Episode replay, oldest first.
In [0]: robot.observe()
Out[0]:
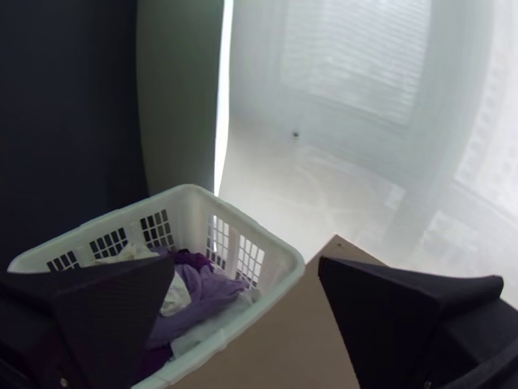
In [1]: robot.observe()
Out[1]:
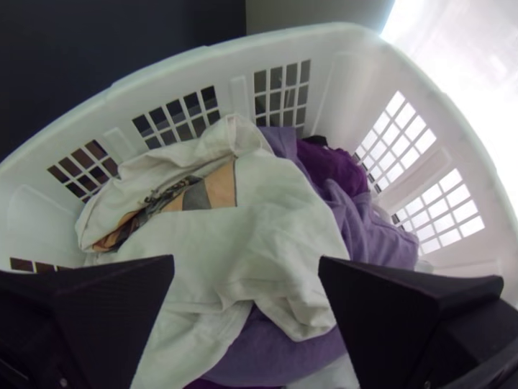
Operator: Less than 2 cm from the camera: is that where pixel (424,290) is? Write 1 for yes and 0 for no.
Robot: 0
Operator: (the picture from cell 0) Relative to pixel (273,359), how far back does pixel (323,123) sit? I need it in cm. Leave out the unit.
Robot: 20.5
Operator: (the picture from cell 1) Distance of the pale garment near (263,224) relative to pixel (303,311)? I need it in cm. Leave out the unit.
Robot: 8.2
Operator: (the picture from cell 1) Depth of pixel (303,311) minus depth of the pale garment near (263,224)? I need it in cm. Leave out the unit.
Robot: -3.9
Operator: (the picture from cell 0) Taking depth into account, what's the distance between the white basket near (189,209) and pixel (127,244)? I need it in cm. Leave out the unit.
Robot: 19.6
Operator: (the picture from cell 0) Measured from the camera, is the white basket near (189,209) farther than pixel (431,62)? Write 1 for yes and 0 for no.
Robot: 1
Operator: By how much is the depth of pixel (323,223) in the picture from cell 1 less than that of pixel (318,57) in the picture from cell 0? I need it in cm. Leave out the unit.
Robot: 22.8
